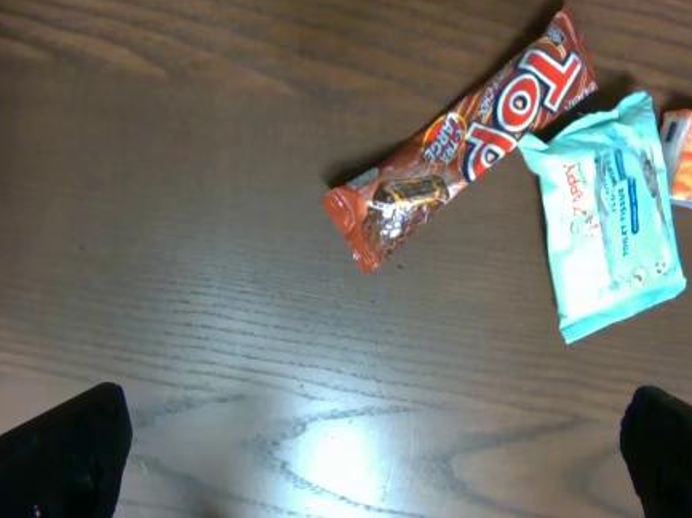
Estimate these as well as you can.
The estimated width of the teal packet at <598, 167> is 6.9 cm.
